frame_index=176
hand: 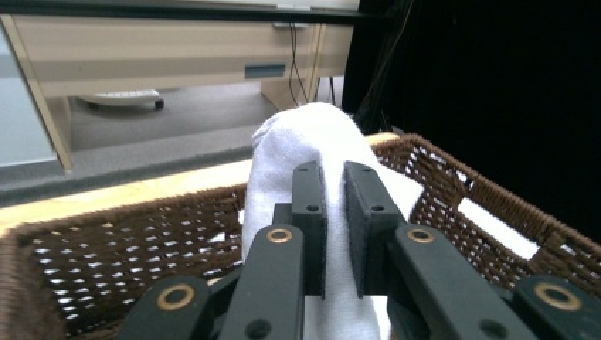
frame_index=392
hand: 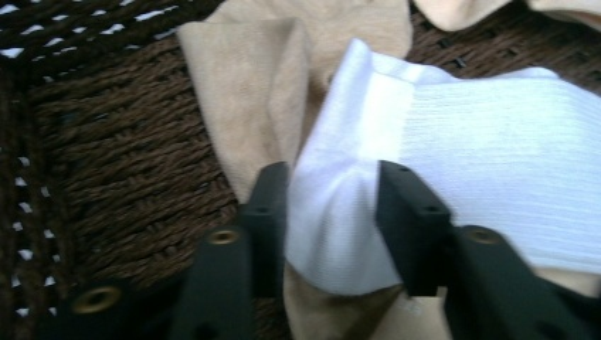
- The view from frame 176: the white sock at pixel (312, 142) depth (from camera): 0.124 m.
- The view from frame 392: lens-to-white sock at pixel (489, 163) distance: 0.111 m.
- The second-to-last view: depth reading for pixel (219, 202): 0.260 m.
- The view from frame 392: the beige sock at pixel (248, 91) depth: 0.127 m.
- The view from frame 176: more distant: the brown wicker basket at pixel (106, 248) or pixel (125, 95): Pixel (125, 95).
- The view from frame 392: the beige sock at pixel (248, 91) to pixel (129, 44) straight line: 0.073 m.
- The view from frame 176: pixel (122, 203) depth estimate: 0.390 m.
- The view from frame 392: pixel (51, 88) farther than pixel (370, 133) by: 0.026 m.
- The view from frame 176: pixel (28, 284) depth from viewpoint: 0.183 m.
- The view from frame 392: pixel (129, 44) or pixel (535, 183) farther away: Pixel (129, 44).
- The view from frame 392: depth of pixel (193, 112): 0.140 m.
